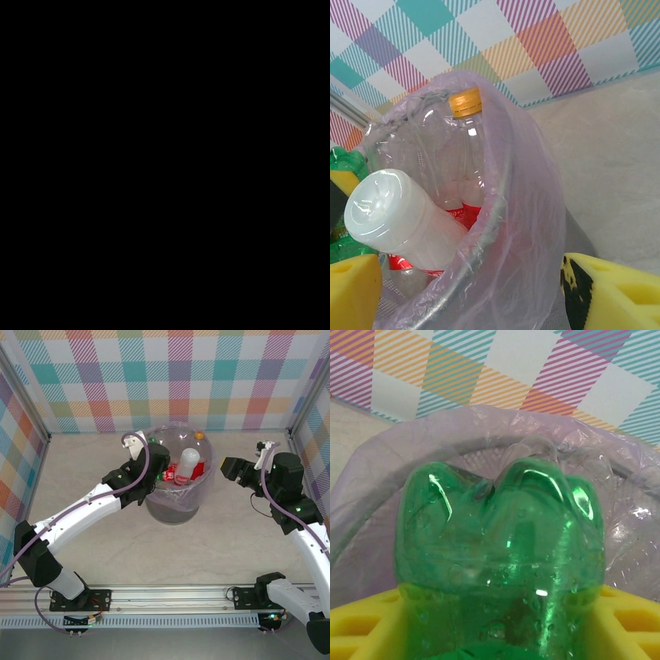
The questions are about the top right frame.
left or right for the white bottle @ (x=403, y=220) Left.
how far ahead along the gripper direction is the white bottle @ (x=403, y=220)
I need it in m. About 0.070 meters.
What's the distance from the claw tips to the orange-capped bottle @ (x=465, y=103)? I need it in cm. About 15.8 centimeters.
